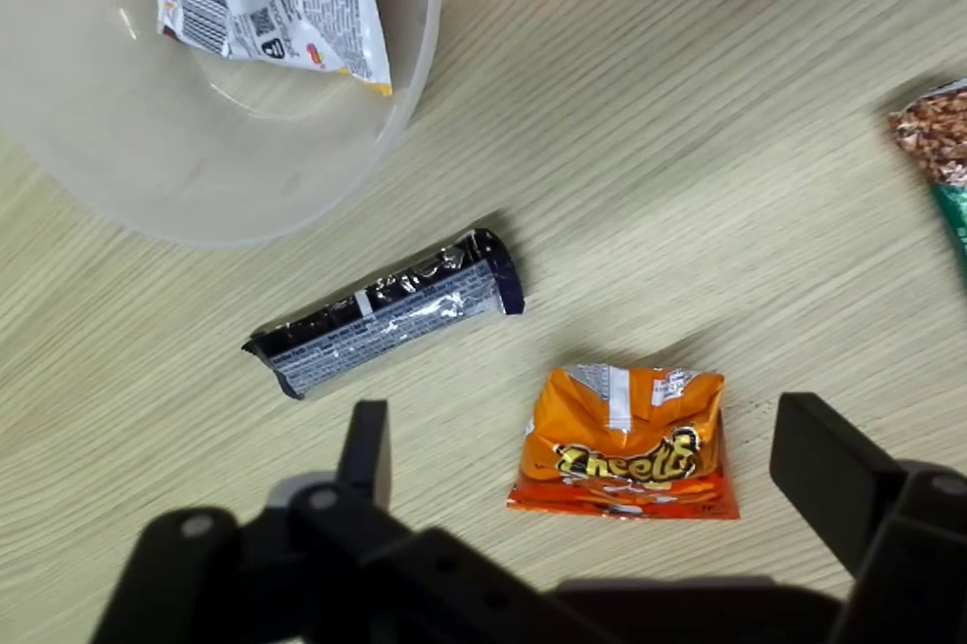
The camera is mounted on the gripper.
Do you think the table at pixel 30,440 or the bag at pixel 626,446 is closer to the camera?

the bag

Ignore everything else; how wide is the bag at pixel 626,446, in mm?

around 93 mm

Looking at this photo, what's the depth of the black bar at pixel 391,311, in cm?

around 36.3 cm

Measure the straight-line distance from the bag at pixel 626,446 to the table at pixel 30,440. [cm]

around 38.8 cm

